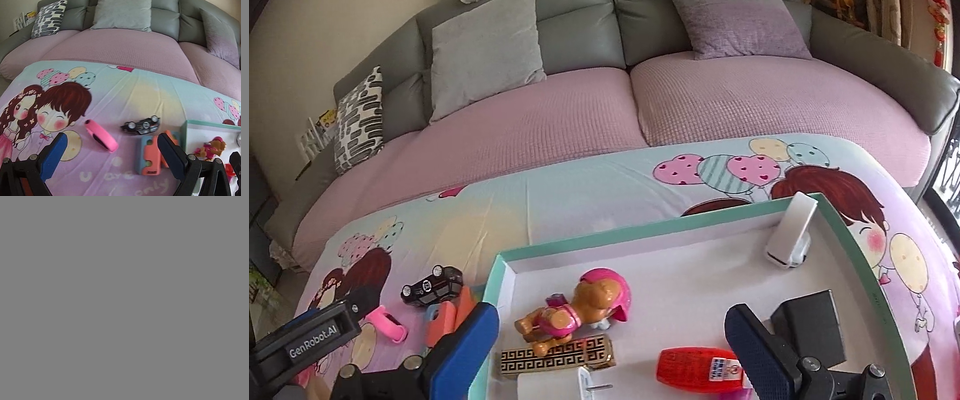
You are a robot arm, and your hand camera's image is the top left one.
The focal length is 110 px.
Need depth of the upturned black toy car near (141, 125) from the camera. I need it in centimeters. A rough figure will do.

I'd say 18cm.

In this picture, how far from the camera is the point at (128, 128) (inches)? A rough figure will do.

Approximately 7in.

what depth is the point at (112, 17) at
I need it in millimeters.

About 584mm from the camera.

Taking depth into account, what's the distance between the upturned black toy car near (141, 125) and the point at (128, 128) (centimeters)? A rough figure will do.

Somewhere around 2cm.

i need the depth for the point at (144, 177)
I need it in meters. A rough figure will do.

That's 0.15m.

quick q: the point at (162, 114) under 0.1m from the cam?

No

